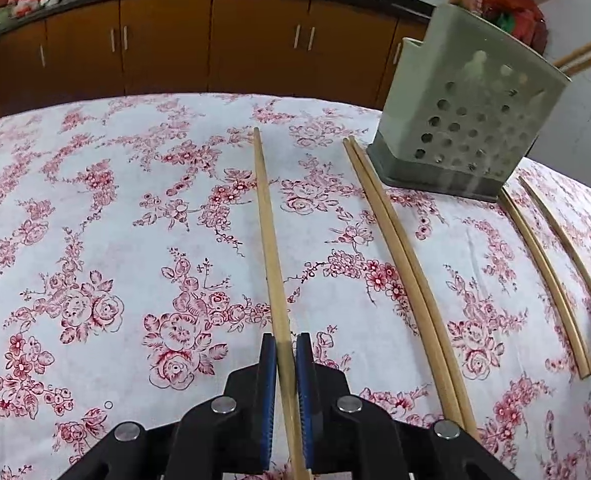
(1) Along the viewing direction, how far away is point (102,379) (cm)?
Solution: 10.1
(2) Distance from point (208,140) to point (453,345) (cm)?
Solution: 21.5
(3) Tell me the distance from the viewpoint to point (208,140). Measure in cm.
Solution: 22.7
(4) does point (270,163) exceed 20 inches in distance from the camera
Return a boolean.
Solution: false
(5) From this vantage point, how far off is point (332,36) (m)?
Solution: 1.097
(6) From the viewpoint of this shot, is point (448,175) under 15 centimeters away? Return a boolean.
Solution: false
